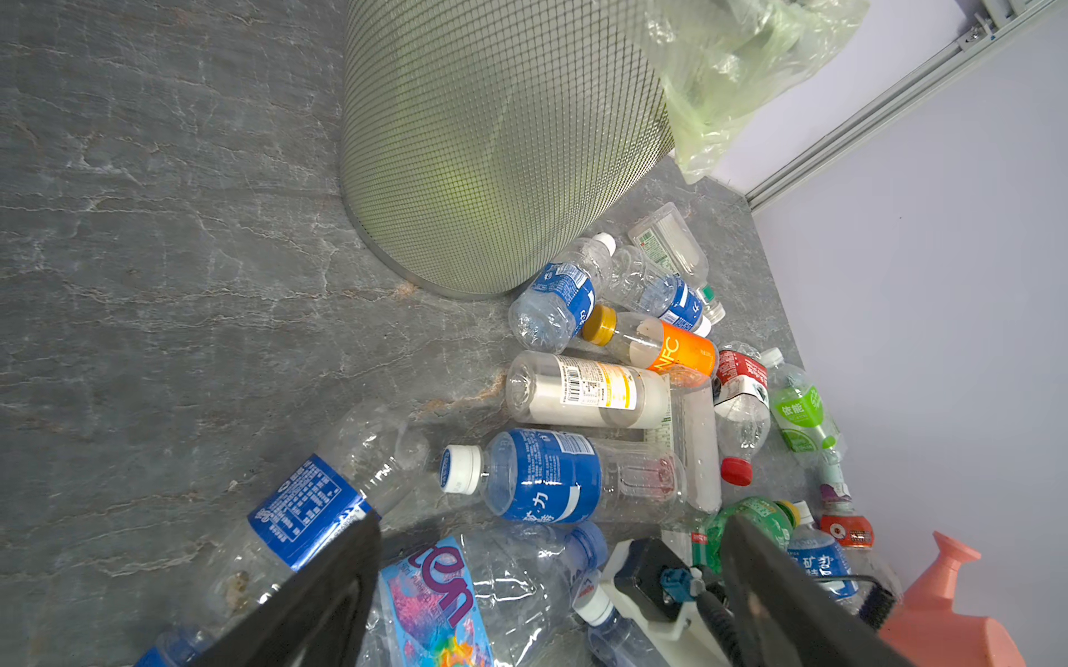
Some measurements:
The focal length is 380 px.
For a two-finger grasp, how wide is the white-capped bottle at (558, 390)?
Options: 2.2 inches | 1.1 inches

2.2 inches

